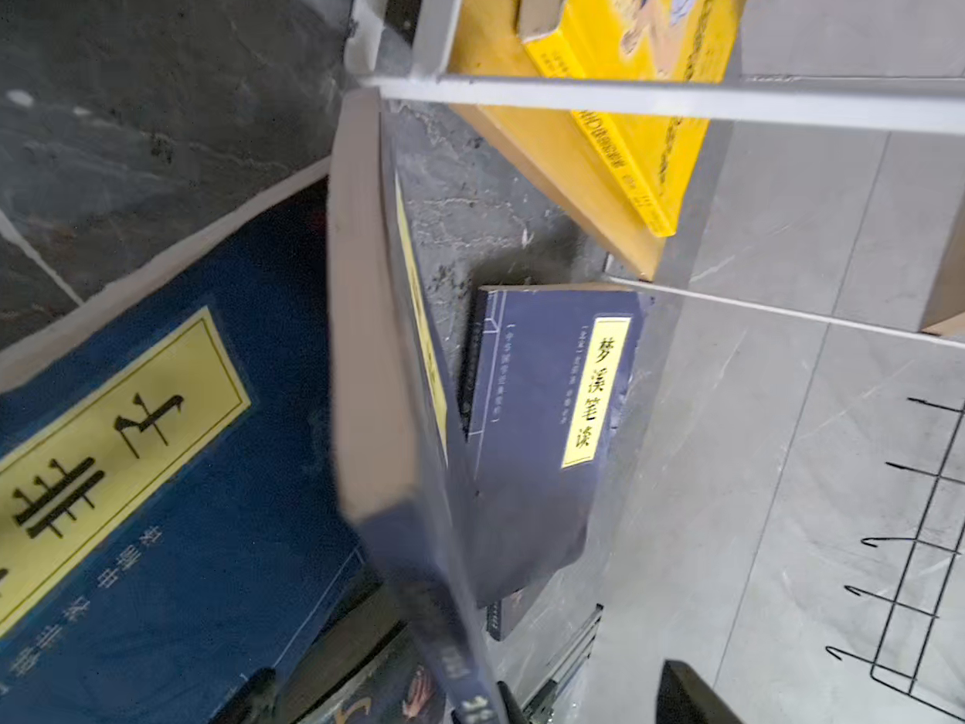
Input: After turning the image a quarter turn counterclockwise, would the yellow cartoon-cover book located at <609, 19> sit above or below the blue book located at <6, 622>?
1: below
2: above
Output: 2
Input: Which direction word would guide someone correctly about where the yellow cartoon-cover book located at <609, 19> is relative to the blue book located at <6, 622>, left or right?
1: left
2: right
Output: 2
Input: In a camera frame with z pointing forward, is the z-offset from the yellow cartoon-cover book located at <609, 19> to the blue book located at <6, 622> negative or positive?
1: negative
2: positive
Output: 1
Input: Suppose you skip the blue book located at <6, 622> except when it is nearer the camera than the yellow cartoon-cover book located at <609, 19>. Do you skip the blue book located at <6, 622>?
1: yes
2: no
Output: 2
